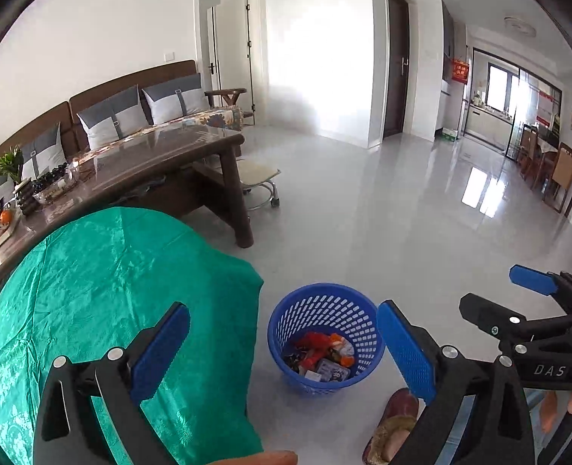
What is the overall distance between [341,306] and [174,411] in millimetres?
482

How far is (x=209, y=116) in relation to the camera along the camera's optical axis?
61.52 inches

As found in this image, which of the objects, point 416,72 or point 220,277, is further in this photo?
point 416,72

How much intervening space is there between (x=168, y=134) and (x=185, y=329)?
106.5 cm

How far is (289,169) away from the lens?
1695 mm

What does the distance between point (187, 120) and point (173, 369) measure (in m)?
1.789

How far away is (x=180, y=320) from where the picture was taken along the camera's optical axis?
0.315 feet

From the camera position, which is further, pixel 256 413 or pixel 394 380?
pixel 394 380

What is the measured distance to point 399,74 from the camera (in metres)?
2.254

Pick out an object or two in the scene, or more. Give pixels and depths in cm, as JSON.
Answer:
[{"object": "blue perforated plastic basket", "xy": [324, 335], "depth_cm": 60.9}]

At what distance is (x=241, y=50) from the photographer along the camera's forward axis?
237.4 centimetres

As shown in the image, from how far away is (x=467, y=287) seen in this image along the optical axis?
80.7 centimetres

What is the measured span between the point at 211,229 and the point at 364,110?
1812 mm

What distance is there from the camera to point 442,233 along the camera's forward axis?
1.119 meters

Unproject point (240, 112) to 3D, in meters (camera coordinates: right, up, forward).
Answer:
(-0.366, 0.991, 1.707)

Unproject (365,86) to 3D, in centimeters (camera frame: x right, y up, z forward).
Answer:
(74.4, 137.5, 178.4)

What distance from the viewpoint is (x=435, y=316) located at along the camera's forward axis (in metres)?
0.721

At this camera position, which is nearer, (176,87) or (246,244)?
(246,244)
